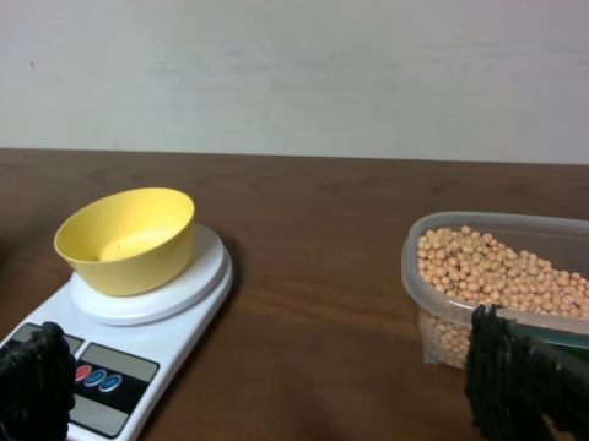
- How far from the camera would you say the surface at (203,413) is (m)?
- 0.266 m, roughly.
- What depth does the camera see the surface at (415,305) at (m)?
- The surface at (415,305) sits about 0.341 m away.
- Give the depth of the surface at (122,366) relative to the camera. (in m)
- Close to 0.276 m.
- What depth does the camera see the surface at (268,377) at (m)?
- About 0.288 m.
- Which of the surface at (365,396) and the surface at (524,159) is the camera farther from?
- It would be the surface at (524,159).
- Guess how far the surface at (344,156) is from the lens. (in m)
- 0.617 m from the camera.
